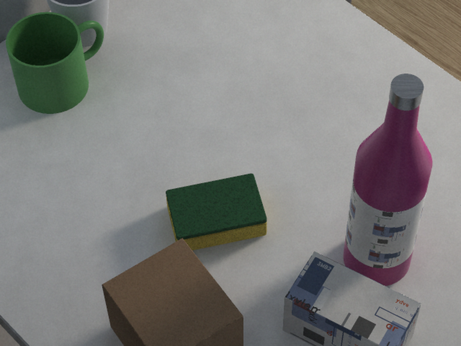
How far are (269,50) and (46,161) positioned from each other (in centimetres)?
32.2

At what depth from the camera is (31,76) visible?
53.00 inches

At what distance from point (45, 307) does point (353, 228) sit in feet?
1.145

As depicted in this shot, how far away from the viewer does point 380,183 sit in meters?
1.101

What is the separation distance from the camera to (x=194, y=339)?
1114 mm

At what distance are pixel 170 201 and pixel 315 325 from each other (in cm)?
23.0

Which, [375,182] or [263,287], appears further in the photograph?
[263,287]

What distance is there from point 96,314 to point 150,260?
115mm

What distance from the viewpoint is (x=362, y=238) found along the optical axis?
3.900ft

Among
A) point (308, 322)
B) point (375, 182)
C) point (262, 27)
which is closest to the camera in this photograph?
point (375, 182)

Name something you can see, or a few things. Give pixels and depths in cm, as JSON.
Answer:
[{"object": "box", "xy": [346, 308], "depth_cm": 115.4}, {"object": "mug", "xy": [47, 48], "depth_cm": 143.0}]

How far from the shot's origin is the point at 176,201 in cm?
128.2

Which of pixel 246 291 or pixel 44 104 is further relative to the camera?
pixel 44 104

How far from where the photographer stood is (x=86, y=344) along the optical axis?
1.216 meters

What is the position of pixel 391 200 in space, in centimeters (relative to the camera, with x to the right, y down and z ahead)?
(15.9, 2.7, 111.4)

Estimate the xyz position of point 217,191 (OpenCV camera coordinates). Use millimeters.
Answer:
(-15, 21, 1289)

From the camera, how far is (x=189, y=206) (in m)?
1.278

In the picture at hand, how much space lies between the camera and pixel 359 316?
114.9cm
